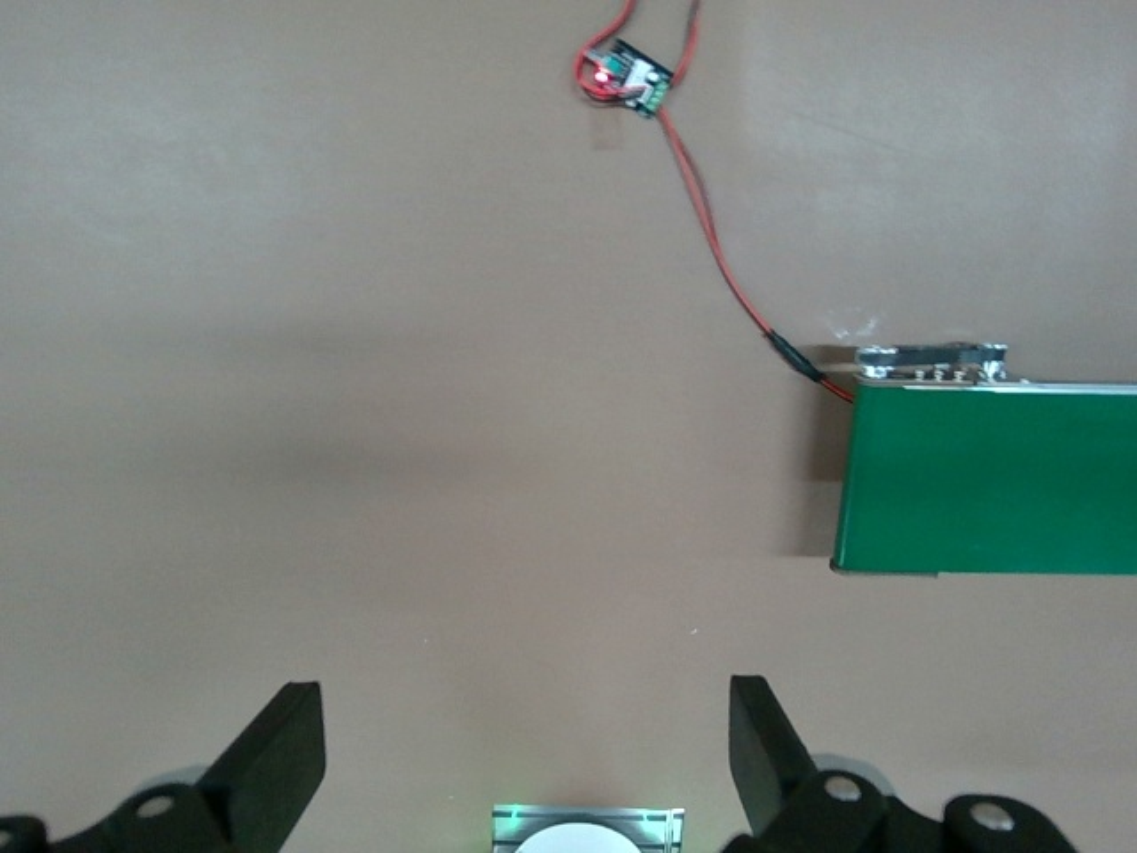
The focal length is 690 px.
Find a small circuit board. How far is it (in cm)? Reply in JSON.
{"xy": [626, 70], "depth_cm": 49.3}
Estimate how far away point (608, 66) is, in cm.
49.3
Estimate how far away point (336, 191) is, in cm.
53.0
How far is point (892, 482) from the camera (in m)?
0.520
